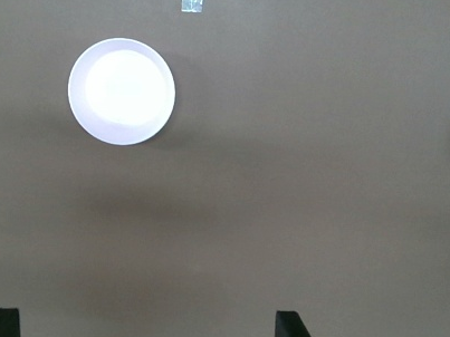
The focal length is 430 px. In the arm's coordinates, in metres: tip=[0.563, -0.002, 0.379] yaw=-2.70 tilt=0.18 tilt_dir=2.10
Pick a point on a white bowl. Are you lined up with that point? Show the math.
White bowl: at (120, 90)
Spot straight below the gripper: (162, 125)
Gap right in the picture ≈ -0.051 m
Gap up in the picture ≈ 0.040 m
Picture right, in the arm's axes = (cos(yaw), sin(yaw)) = (cos(-2.70), sin(-2.70)) = (-0.904, -0.427)
Picture up, in the arm's axes = (-sin(yaw), cos(yaw)) = (0.427, -0.904)
Move = gap right × picture right + gap up × picture up = -0.051 × (-0.904, -0.427) + 0.040 × (0.427, -0.904) = (0.063, -0.014) m
Goal = tip + move = (0.563, -0.002) + (0.063, -0.014) = (0.626, -0.016) m
Distance to move = √(0.063² + (-0.014)²) = 0.065 m
Lined up (within 0.02 m)? 0.065 ≥ 0.02, so no
